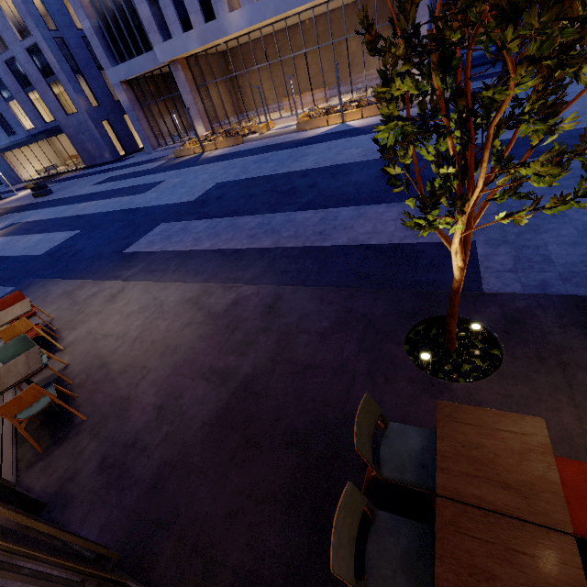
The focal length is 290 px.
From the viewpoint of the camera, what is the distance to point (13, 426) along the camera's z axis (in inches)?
161

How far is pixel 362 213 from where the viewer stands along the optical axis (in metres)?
7.58

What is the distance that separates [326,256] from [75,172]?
39288mm

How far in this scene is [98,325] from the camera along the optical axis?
5.73 meters

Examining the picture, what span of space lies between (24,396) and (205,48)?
92.0 ft

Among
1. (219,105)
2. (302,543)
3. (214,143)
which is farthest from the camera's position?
(219,105)

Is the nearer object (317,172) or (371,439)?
(371,439)

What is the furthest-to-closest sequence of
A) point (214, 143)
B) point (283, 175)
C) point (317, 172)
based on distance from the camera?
point (214, 143) > point (283, 175) > point (317, 172)

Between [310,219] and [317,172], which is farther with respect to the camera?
[317,172]

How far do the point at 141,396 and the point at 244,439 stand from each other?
5.81 feet

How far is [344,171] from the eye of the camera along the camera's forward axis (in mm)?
10562

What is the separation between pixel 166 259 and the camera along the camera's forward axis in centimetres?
839

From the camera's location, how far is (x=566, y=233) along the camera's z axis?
5.06 meters

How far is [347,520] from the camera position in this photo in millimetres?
1795

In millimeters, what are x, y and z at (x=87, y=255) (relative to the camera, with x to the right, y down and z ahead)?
(-7240, -1338, 10320)

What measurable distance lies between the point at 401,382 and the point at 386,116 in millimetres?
2592

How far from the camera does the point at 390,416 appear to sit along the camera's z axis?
9.75ft

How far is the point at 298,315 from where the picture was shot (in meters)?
4.50

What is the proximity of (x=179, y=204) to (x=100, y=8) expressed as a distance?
2413cm

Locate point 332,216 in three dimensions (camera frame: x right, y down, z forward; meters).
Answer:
(1.04, -2.05, 7.86)

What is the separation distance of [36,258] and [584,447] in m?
15.8

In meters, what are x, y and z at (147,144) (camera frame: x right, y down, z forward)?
(-14.59, -14.87, 29.28)
